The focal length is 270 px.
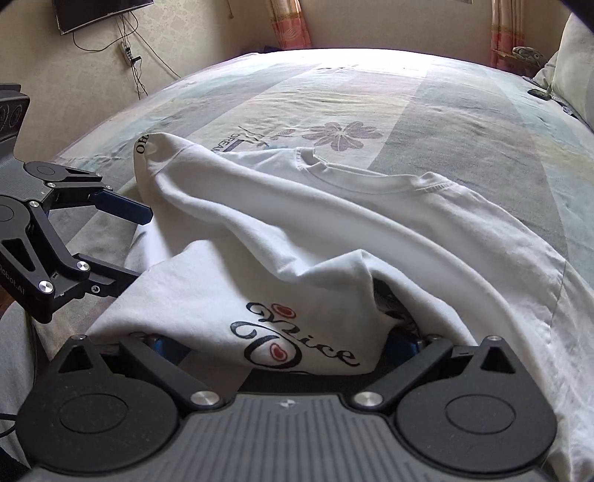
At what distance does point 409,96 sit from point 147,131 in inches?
23.54

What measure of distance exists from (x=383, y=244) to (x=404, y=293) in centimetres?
5.1

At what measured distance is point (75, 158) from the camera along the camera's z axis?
64.5cm

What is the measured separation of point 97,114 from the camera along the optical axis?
1.282m

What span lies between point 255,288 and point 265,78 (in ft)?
2.570

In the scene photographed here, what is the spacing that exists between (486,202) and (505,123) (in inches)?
12.37

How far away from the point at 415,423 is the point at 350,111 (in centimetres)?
47.6

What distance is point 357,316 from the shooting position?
0.385ft

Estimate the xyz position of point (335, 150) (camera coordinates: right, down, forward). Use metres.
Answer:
(0.061, -0.133, 0.332)

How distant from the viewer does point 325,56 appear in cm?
88.6

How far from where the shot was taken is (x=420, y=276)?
141 millimetres

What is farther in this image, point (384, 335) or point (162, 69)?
point (162, 69)

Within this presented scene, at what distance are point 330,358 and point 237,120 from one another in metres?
0.467

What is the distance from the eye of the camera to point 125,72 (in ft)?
4.332

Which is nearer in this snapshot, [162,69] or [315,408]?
[315,408]

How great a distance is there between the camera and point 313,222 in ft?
0.561

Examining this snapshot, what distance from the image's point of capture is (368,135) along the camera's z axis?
0.350m

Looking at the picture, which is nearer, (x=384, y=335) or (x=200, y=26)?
(x=384, y=335)

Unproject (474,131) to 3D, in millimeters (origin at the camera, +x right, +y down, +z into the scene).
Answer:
(288, -190, 322)

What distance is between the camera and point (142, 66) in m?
1.410

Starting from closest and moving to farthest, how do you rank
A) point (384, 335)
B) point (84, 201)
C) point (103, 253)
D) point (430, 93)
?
point (384, 335) → point (84, 201) → point (103, 253) → point (430, 93)

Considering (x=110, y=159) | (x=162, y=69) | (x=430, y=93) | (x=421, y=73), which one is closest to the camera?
(x=430, y=93)

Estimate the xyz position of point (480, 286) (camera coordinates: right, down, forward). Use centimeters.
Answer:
(11.0, 1.8, 12.9)
